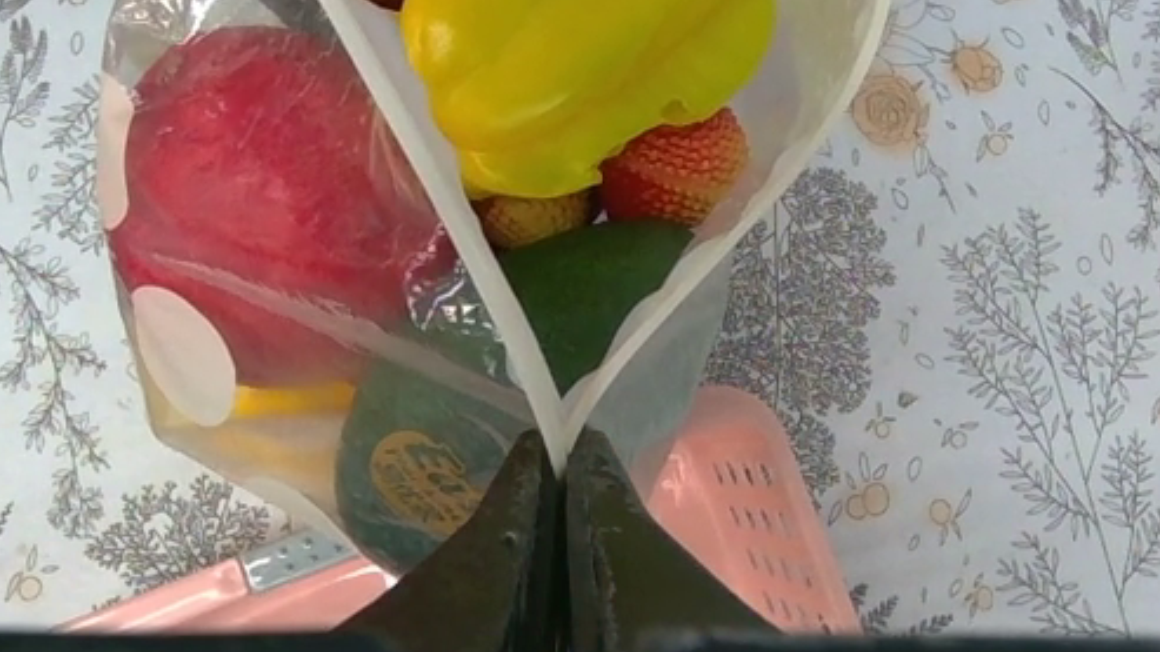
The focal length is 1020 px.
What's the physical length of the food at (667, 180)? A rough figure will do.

28 mm

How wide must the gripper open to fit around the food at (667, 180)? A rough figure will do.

18 mm

